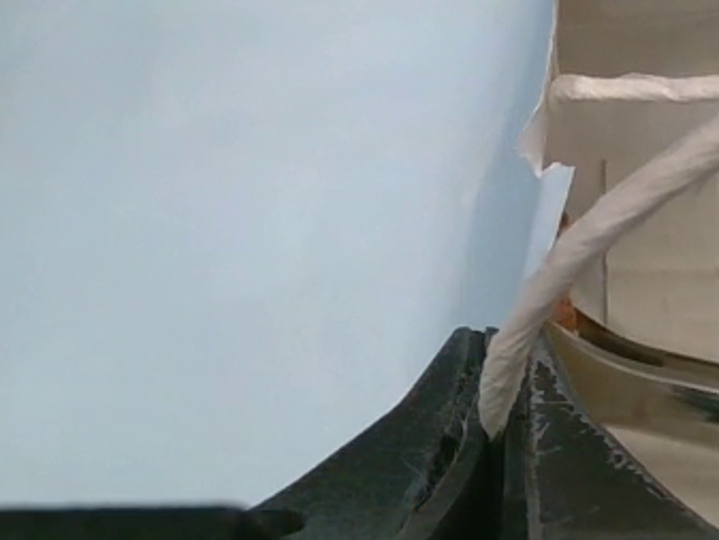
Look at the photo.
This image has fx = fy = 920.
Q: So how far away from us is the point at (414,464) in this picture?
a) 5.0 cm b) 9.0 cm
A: b) 9.0 cm
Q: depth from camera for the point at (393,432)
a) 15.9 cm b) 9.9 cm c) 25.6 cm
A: b) 9.9 cm
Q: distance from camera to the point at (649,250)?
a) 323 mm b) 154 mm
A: a) 323 mm
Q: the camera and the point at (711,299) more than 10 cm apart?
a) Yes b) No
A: a) Yes
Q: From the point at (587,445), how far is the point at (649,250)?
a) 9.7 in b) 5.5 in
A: a) 9.7 in
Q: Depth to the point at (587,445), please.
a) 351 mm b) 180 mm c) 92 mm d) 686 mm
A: c) 92 mm
